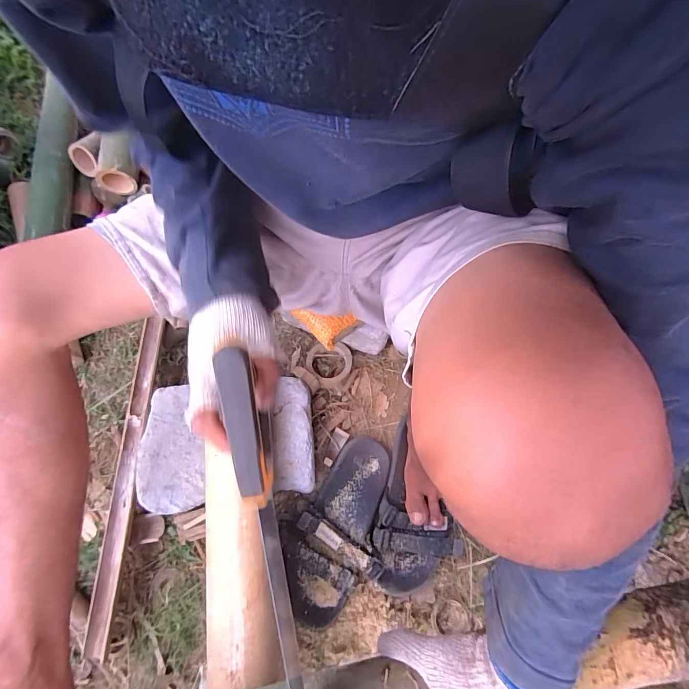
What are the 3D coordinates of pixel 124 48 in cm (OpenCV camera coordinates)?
(-14.6, -19.4, 26.6)

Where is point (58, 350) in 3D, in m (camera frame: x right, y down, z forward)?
(-0.316, 0.008, 0.423)

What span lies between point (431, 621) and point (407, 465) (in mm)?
223

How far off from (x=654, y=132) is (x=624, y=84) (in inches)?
0.86

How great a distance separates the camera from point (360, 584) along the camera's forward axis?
0.571 m

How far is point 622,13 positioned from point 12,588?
0.610m

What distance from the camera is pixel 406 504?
2.010ft

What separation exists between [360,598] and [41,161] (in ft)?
3.059

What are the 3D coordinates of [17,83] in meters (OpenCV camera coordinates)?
(-0.760, -0.602, 0.917)

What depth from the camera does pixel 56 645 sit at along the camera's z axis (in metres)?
0.392

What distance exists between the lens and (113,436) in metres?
0.660

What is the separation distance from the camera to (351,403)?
683mm

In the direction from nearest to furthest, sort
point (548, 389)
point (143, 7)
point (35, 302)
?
point (548, 389) → point (143, 7) → point (35, 302)

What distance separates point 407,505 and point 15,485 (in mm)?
504

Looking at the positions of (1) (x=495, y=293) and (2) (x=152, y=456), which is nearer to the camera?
(1) (x=495, y=293)

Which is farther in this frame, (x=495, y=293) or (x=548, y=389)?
(x=495, y=293)

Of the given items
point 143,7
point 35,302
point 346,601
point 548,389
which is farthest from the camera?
point 346,601

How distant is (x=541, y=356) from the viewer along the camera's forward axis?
6.17 inches

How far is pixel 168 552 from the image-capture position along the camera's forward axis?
594mm

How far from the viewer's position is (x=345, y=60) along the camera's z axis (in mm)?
172

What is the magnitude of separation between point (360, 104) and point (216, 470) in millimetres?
443

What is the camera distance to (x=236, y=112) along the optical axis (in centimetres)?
25.1

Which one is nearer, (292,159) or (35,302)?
(292,159)
